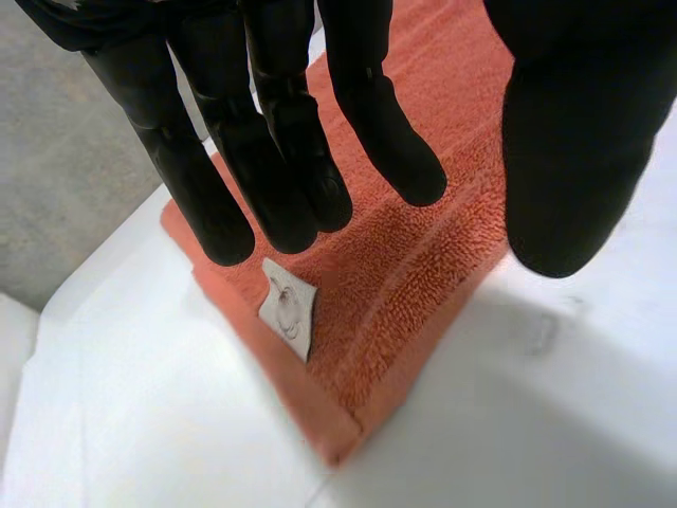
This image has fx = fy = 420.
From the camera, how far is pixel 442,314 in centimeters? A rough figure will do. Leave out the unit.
16
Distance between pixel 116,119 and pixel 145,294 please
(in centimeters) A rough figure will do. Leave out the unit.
32
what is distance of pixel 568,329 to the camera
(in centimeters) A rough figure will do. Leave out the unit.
13
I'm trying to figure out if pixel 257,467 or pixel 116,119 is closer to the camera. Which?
pixel 257,467
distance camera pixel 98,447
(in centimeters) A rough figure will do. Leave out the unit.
23
